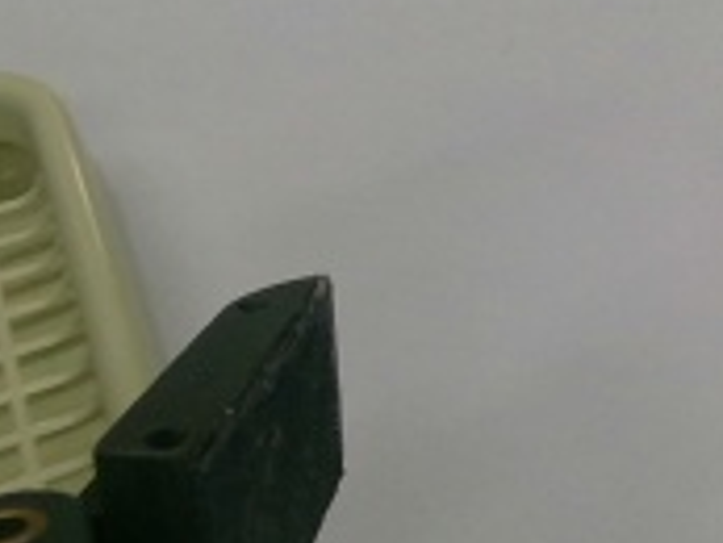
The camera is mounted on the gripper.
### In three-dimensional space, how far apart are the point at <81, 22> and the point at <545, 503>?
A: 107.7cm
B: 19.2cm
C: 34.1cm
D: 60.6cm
B

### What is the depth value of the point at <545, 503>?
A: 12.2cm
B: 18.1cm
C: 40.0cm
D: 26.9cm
B

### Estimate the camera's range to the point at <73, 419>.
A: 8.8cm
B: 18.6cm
B

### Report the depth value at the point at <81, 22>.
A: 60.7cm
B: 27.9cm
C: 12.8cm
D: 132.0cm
B

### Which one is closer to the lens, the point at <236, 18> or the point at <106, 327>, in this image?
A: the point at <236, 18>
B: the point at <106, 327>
B

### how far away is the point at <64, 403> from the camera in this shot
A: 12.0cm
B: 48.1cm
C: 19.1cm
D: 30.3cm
C

